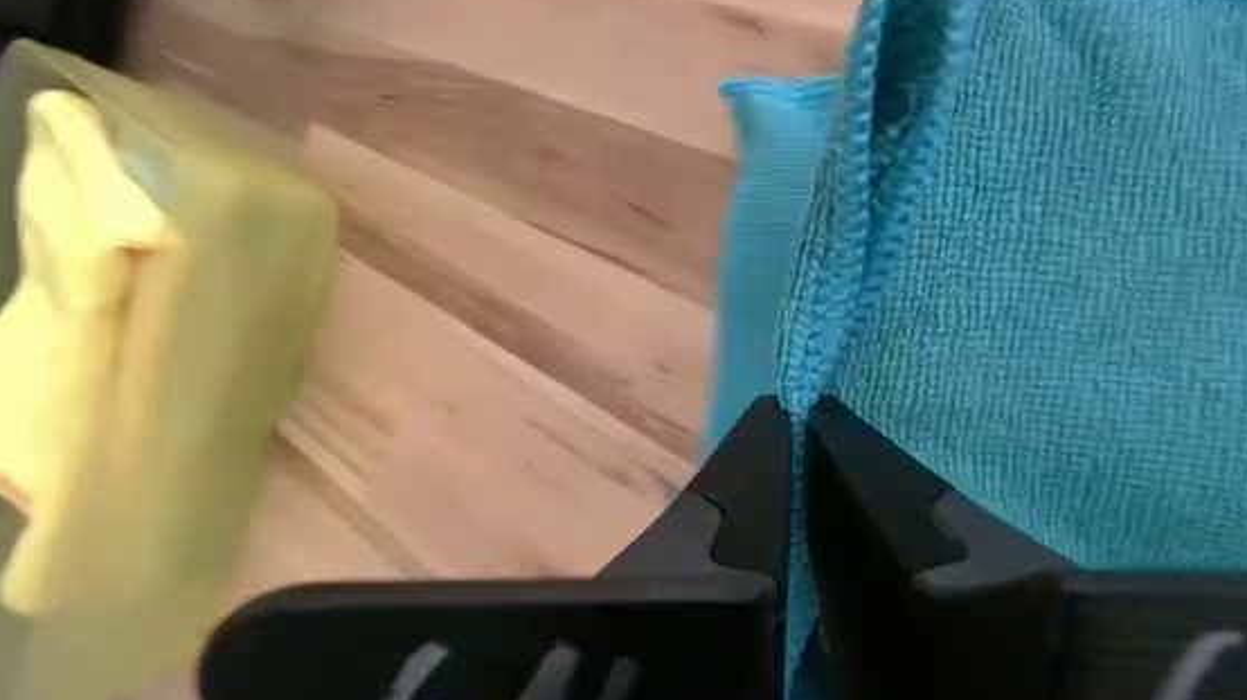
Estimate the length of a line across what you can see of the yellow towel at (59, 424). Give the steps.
Actual size ~ 19.9 cm
Opposite edges: (34, 611), (101, 125)
Size in the image = sqrt((101 - 34)**2 + (611 - 125)**2) = 491 px
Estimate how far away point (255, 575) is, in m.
0.32
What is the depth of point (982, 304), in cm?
15.0
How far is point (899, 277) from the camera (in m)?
0.15
